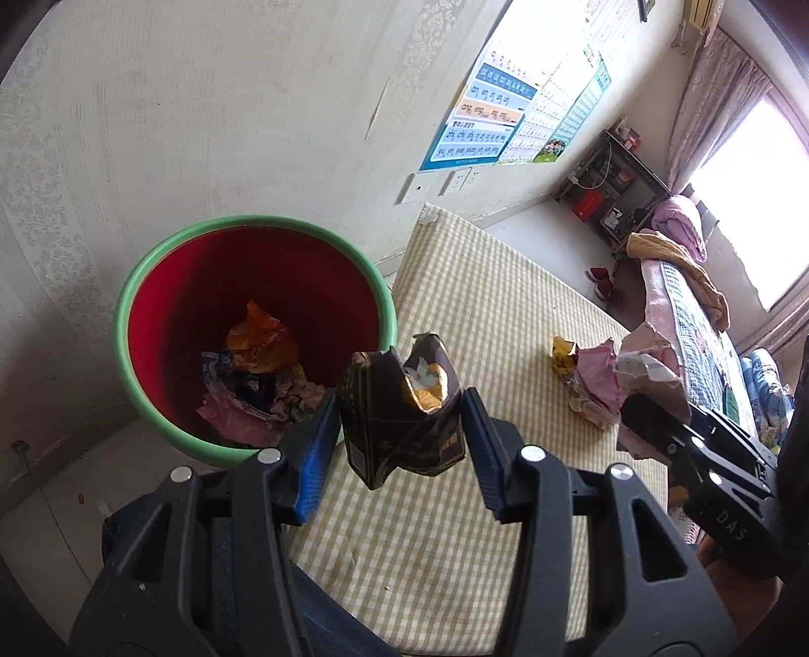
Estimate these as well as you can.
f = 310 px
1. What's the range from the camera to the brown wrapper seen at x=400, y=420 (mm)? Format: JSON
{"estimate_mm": 94}
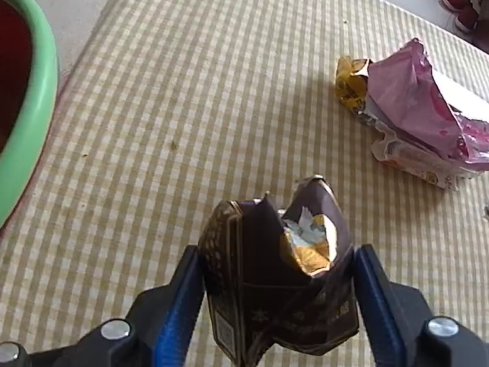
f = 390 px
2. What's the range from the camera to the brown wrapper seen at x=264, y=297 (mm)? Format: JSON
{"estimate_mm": 96}
